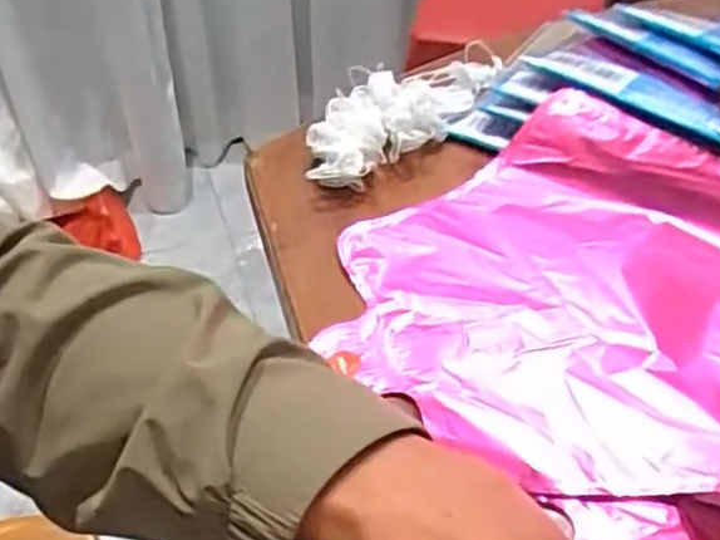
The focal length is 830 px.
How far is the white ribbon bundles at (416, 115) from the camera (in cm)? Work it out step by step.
Opposite edges: (307, 172), (501, 60)
True span ≈ 12.6 cm
Span in pixels = sqrt((501 - 307)^2 + (172 - 60)^2) = 224 px
Distance from the camera = focal length * true span / span in pixels = 830 * 12.6 / 224 = 46.7 cm
